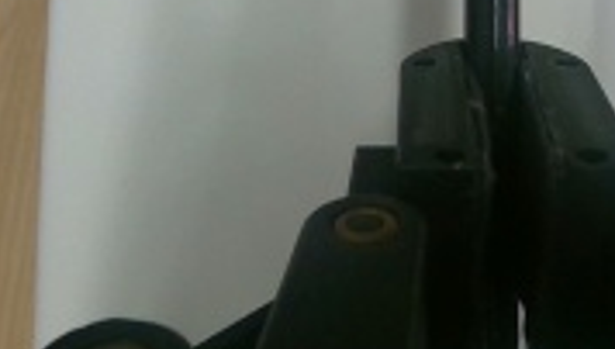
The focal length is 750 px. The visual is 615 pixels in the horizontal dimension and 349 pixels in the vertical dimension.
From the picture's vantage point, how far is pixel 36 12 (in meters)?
0.445

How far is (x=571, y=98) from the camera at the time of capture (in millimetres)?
90

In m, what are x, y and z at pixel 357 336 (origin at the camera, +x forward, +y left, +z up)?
(0.062, -0.004, -0.013)

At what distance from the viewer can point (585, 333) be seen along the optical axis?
8.2 cm

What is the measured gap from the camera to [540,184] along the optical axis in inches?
3.22

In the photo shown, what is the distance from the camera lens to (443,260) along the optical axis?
0.269 feet

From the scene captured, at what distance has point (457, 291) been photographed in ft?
0.272

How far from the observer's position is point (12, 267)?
461mm

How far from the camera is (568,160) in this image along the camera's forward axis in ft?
0.255

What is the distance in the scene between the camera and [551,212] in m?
0.078
